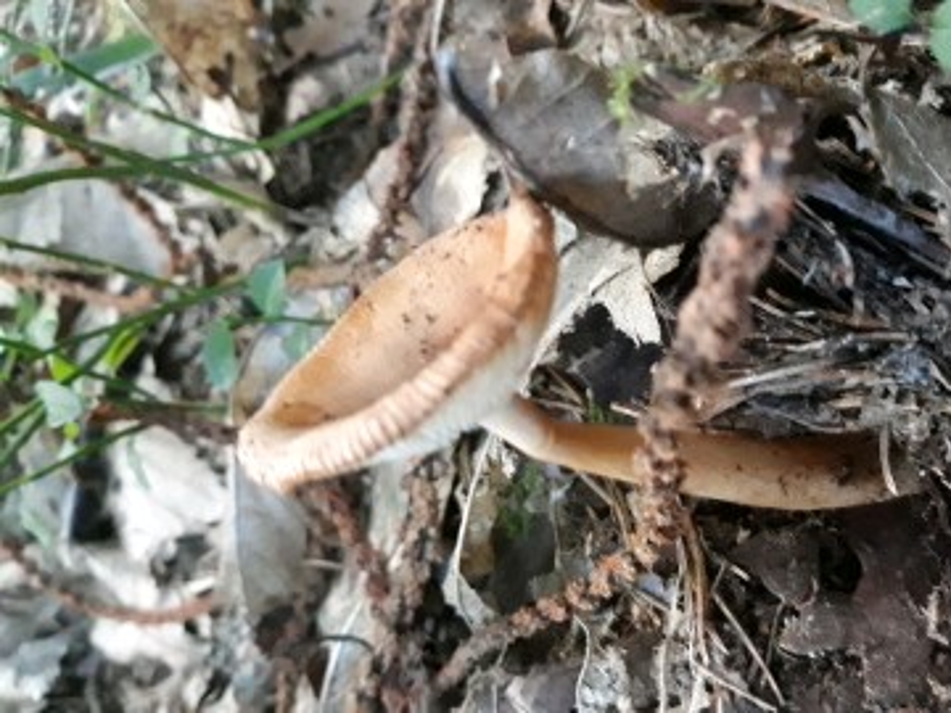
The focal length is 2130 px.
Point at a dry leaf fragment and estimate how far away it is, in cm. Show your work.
Location: (579, 143)
Edge pixels: (445, 51), (704, 231)
Apparent span = √((704 - 445)² + (231 - 51)²) = 315 px
Physical span ≈ 3.8 cm
Distance from the camera = focal length × physical span / apparent span = 2130 × 3.8 / 315 = 25.7 cm
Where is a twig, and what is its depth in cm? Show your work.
Location: (672, 392)
Edge pixels: (450, 687), (799, 128)
Apparent span = √((799 - 450)² + (687 - 128)²) = 659 px
Physical span ≈ 7.0 cm
Distance from the camera = focal length × physical span / apparent span = 2130 × 7.0 / 659 = 22.6 cm
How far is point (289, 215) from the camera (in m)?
0.37
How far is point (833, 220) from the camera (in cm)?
27.3
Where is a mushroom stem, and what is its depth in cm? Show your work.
Location: (714, 460)
Edge pixels: (482, 423), (910, 487)
Apparent span = √((910 - 482)² + (487 - 423)²) = 433 px
Physical span ≈ 5.7 cm
Distance from the camera = focal length × physical span / apparent span = 2130 × 5.7 / 433 = 28.0 cm
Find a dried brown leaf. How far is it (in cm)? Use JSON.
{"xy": [949, 170], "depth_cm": 26.4}
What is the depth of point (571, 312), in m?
0.30
